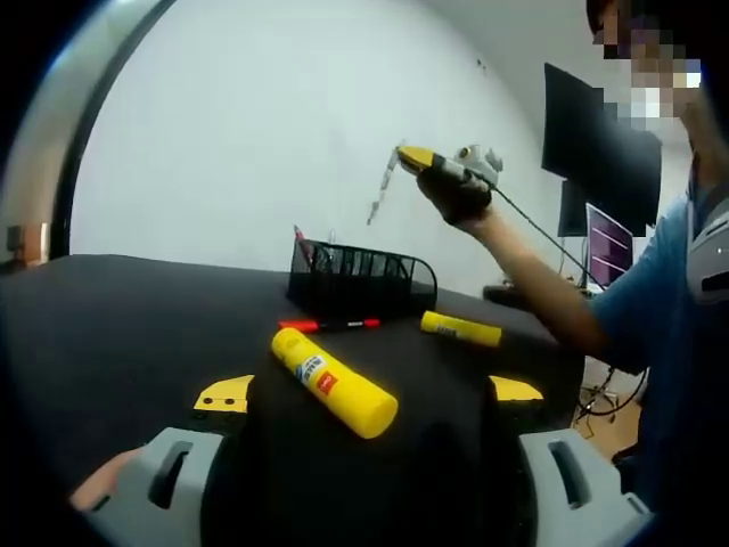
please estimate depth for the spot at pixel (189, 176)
Roughly 449 mm.
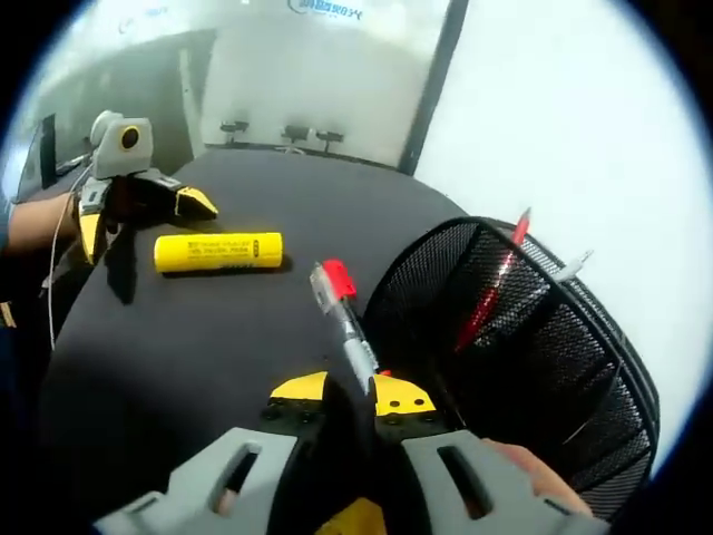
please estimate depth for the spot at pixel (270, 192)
Roughly 341 mm.
